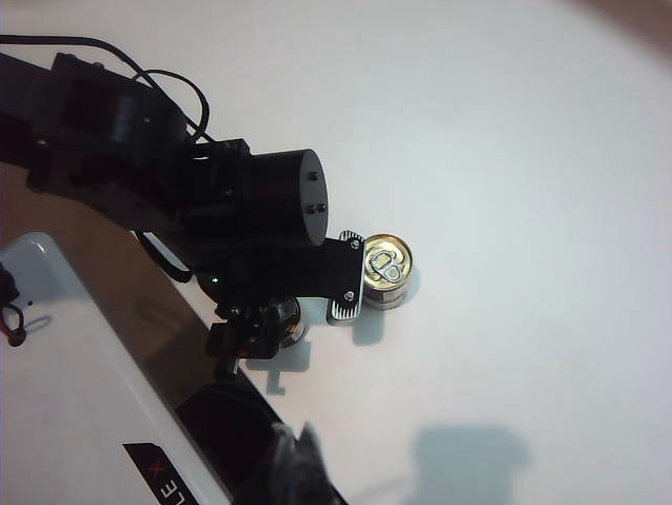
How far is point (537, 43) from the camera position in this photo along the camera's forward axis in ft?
1.913

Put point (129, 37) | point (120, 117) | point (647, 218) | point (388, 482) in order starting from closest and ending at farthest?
point (120, 117)
point (388, 482)
point (647, 218)
point (129, 37)

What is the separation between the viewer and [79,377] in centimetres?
49.3

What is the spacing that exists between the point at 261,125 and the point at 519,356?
0.386 m

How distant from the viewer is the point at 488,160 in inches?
21.06

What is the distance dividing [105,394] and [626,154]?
602 millimetres

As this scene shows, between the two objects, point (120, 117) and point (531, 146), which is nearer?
point (120, 117)

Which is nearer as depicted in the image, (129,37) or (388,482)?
(388,482)

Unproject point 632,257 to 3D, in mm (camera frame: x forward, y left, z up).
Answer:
(482, -299, -5)

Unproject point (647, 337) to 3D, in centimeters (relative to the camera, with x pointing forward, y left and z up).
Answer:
(45.4, -29.6, -8.1)

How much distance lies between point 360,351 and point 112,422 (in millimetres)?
252

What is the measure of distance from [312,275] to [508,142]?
0.313 metres

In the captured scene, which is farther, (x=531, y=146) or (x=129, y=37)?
(x=129, y=37)

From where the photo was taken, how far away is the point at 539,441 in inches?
17.01

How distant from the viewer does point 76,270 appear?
54.2 cm

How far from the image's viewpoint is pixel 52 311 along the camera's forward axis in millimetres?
521

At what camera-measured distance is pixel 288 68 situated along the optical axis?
60.6cm

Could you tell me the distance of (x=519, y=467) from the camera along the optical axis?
0.427 m

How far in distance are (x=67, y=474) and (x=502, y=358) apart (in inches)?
16.90

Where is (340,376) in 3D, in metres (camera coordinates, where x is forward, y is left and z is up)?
(0.468, -0.005, -0.121)

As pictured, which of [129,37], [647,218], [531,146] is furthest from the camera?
[129,37]

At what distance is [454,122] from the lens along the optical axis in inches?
21.89

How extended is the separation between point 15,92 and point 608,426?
0.500 metres
